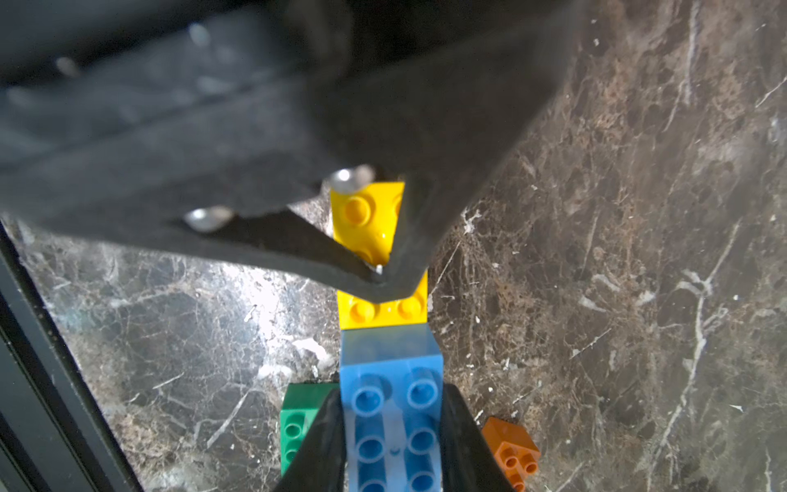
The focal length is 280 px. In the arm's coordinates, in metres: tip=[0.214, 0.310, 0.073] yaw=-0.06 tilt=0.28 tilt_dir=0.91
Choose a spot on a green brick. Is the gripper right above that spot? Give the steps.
Green brick: at (304, 395)
Where the gripper would land: (393, 403)
Error right in the picture ≈ -0.041 m
Error up in the picture ≈ -0.044 m, after correcting for the viewing angle (in raw pixels, the point is above the landing spot)
Picture right, in the arm's axes = (cos(yaw), sin(yaw)) = (cos(-0.06), sin(-0.06)) = (0.998, -0.060)
Picture up, in the arm's axes = (-sin(yaw), cos(yaw)) = (0.060, 0.998)
Move = error right * picture right + error up * picture up = -0.041 * (0.998, -0.060) + (-0.044) * (0.060, 0.998) = (-0.044, -0.041) m
New position = tip + move = (0.214, 0.310) + (-0.044, -0.041) = (0.170, 0.269) m
Distance to move = sqrt((-0.044)^2 + (-0.041)^2) = 0.060 m
Lined up (within 0.02 m)? 0.060 >= 0.02, so no
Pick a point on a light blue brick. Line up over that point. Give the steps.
Light blue brick: at (392, 359)
Where the gripper would land: (393, 403)
Error right in the picture ≈ -0.002 m
Error up in the picture ≈ 0.020 m
Picture right, in the arm's axes = (cos(yaw), sin(yaw)) = (cos(-0.06), sin(-0.06)) = (0.998, -0.060)
Picture up, in the arm's axes = (-sin(yaw), cos(yaw)) = (0.060, 0.998)
Move = error right * picture right + error up * picture up = -0.002 * (0.998, -0.060) + 0.020 * (0.060, 0.998) = (-0.001, 0.020) m
New position = tip + move = (0.214, 0.310) + (-0.001, 0.020) = (0.213, 0.330) m
Distance to move = sqrt((-0.001)^2 + 0.020^2) = 0.02002 m
Lined up before the move (within 0.02 m)? 0.02002 >= 0.02, so no
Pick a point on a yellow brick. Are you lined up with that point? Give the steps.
Yellow brick: at (365, 212)
Where the gripper would land: (393, 403)
Error right in the picture ≈ -0.009 m
Error up in the picture ≈ 0.060 m
Picture right, in the arm's axes = (cos(yaw), sin(yaw)) = (cos(-0.06), sin(-0.06)) = (0.998, -0.060)
Picture up, in the arm's axes = (-sin(yaw), cos(yaw)) = (0.060, 0.998)
Move = error right * picture right + error up * picture up = -0.009 * (0.998, -0.060) + 0.060 * (0.060, 0.998) = (-0.005, 0.060) m
New position = tip + move = (0.214, 0.310) + (-0.005, 0.060) = (0.209, 0.370) m
Distance to move = sqrt((-0.005)^2 + 0.060^2) = 0.060 m
Lined up (within 0.02 m)? 0.060 >= 0.02, so no
